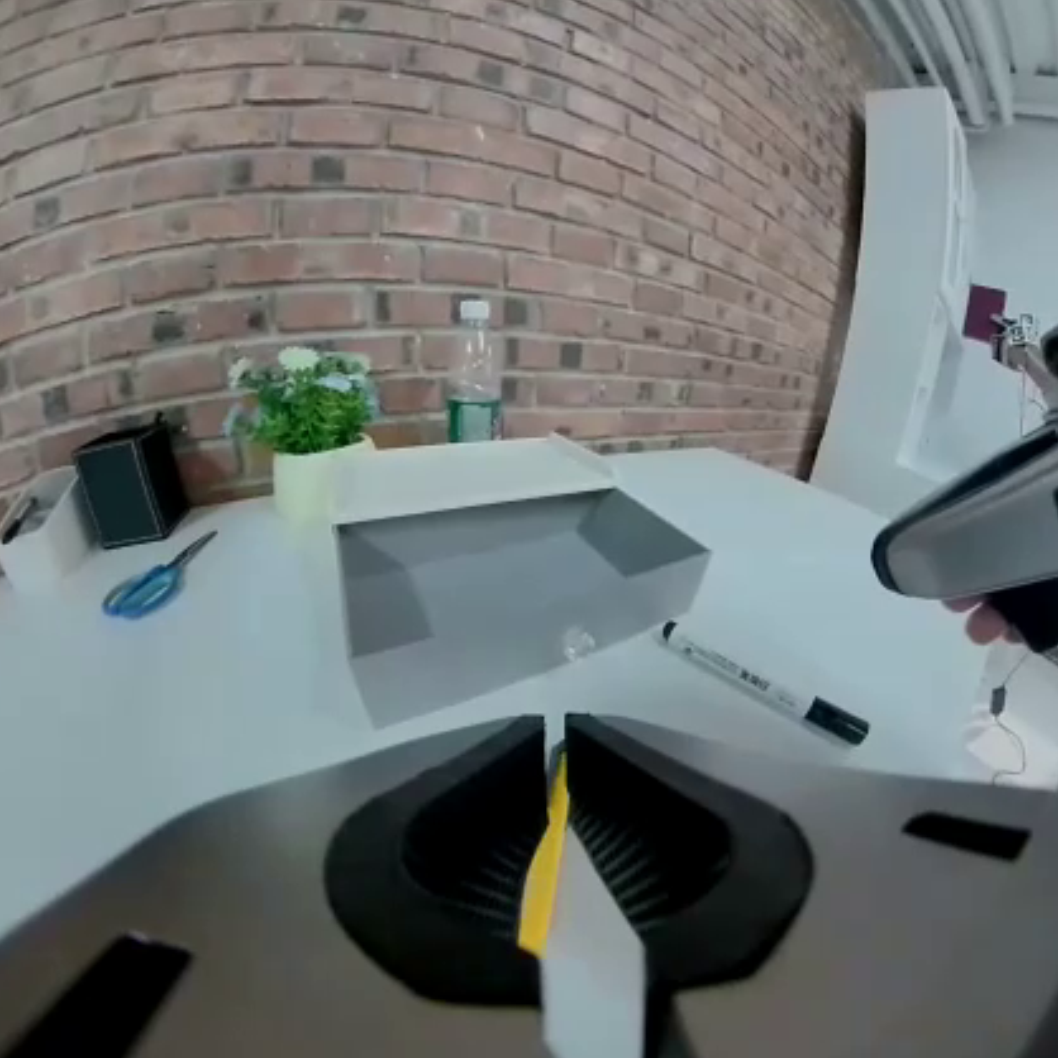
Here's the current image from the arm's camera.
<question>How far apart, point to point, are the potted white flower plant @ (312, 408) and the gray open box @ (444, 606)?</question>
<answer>Approx. 25.0 centimeters.</answer>
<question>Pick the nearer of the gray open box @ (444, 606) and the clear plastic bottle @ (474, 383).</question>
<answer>The gray open box.</answer>
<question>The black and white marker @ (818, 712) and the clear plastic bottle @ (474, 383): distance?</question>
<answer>Approx. 43.4 centimeters.</answer>
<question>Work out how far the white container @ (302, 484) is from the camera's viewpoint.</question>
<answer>Approx. 35.6 centimeters.</answer>
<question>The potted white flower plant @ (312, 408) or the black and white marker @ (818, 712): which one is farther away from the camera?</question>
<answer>The potted white flower plant.</answer>
